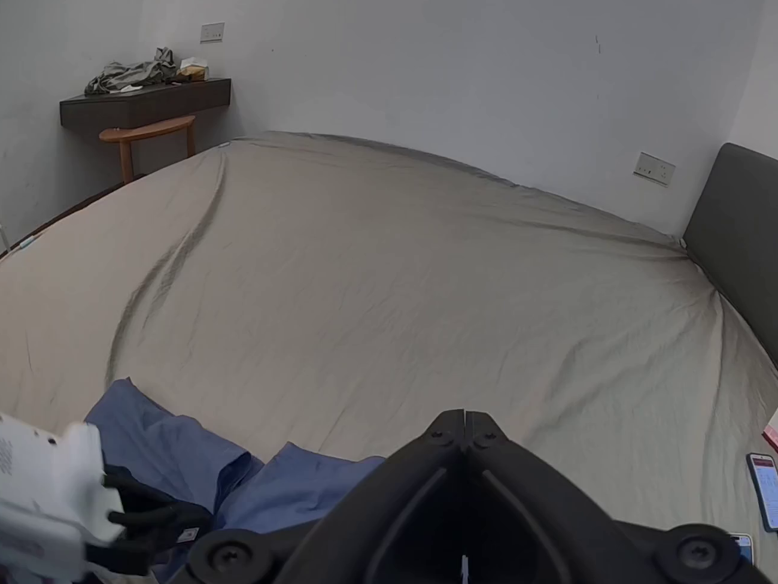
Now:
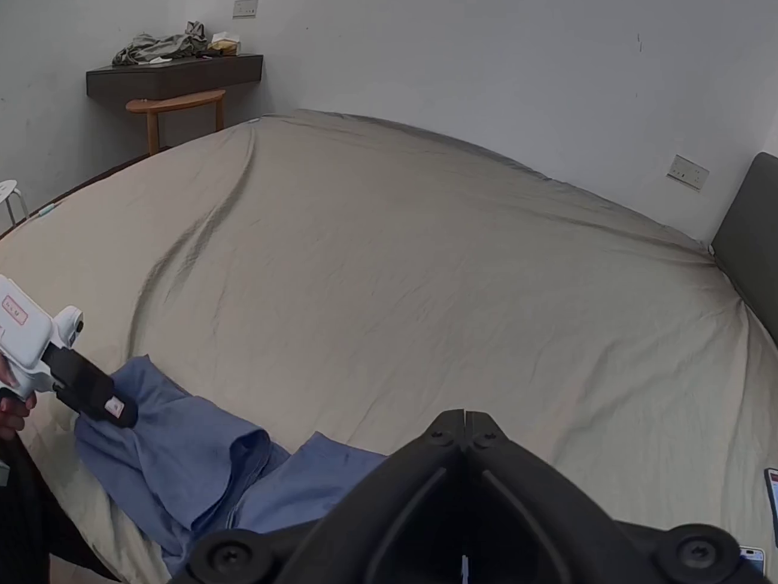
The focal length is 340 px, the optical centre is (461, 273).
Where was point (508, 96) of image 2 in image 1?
[471, 106]
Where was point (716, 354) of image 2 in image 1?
[689, 344]
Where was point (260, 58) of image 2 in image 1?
[228, 83]
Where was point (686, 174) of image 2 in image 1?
[653, 170]
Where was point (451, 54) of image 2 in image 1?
[413, 68]
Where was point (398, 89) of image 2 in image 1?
[364, 106]
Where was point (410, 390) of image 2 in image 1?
[377, 398]
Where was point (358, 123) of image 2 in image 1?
[326, 142]
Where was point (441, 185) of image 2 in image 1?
[408, 199]
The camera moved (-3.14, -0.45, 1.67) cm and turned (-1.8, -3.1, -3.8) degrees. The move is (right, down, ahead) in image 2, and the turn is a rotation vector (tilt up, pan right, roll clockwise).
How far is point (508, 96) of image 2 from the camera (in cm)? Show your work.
In image 1: (471, 106)
Lens distortion: too large to triangulate
Depth by eye ≈ 121.3 cm
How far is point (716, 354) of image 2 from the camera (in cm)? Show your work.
In image 1: (689, 344)
Lens distortion: too large to triangulate
Depth by eye ≈ 62.4 cm
